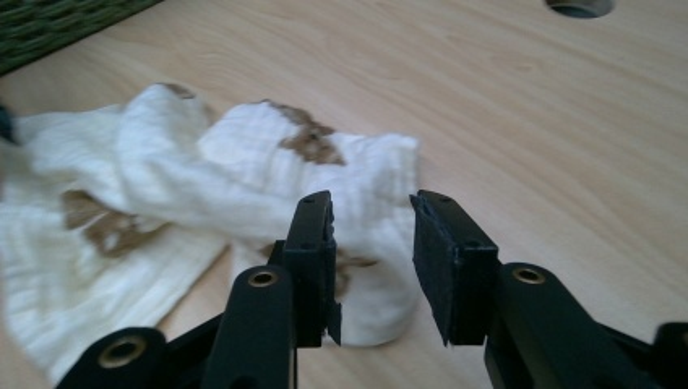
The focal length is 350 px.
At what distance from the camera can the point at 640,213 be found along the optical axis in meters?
0.17

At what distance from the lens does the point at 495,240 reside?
0.17 meters

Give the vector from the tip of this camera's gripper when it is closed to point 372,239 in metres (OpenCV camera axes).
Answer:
(0.005, 0.012, 0.049)

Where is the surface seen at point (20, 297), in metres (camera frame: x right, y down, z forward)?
(-0.155, 0.049, 0.168)

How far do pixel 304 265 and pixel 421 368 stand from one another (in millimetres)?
100

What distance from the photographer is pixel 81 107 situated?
0.26 metres

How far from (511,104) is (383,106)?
0.267 ft

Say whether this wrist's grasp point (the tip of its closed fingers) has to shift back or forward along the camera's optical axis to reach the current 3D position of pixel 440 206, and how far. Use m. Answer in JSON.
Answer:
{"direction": "back", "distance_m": 0.020}

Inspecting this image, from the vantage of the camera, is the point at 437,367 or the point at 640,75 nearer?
the point at 437,367

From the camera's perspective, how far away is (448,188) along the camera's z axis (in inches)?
7.56

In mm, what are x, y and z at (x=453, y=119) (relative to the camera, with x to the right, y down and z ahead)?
(69, -48, 220)

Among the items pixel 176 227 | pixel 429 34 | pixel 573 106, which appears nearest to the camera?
pixel 176 227

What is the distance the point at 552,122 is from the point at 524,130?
0.062ft

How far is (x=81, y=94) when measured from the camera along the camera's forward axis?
0.27 metres

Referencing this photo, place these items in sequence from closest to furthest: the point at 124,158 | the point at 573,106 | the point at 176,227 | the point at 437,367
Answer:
the point at 437,367
the point at 124,158
the point at 176,227
the point at 573,106

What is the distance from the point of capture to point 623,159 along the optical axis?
19.4cm

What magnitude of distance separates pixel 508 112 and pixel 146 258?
0.23m

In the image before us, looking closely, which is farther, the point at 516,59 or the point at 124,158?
the point at 516,59

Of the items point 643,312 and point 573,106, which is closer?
point 643,312

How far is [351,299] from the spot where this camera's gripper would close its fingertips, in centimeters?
5.5

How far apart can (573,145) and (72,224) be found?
0.27 meters

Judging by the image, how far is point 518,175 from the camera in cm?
19.3

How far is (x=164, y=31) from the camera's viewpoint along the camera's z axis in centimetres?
30.8

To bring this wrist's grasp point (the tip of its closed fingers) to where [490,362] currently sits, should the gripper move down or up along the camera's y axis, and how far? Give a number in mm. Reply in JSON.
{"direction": "down", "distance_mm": 25}

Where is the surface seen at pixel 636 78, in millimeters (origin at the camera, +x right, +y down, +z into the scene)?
(191, -76, 227)

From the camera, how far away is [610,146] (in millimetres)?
199

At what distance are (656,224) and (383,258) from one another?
13.7 centimetres
